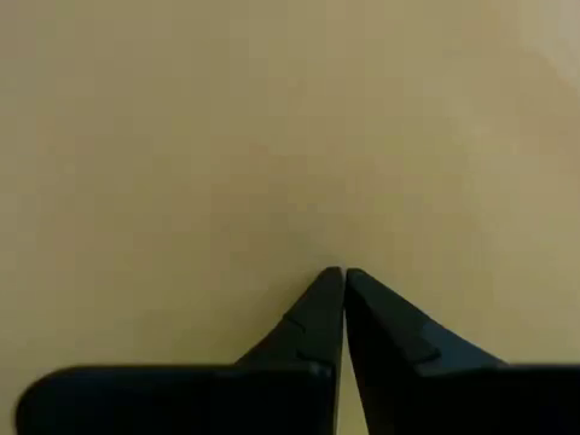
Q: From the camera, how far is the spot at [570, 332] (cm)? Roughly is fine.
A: 12 centimeters
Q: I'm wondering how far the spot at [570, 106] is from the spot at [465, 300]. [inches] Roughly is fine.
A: 3 inches
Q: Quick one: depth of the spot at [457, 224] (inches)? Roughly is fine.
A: 4 inches
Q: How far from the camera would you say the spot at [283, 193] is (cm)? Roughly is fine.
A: 10 centimeters
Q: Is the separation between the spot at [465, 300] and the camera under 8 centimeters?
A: no
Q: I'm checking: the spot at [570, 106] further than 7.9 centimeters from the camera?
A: yes
